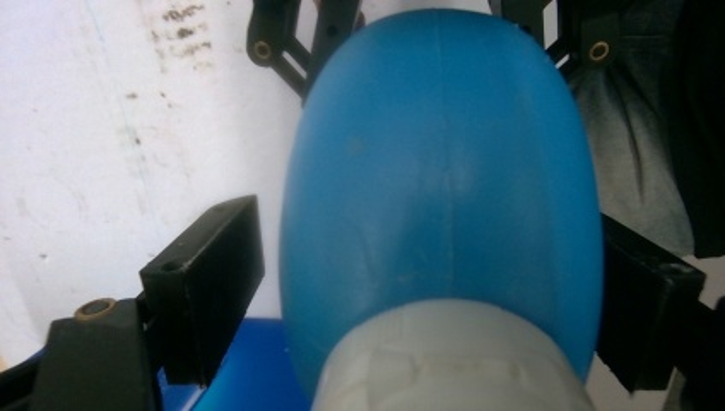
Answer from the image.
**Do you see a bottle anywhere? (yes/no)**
yes

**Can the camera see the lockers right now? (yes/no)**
no

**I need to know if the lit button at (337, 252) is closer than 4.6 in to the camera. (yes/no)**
no lit button in view

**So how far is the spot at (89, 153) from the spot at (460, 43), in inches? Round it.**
12 in

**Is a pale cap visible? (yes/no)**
yes

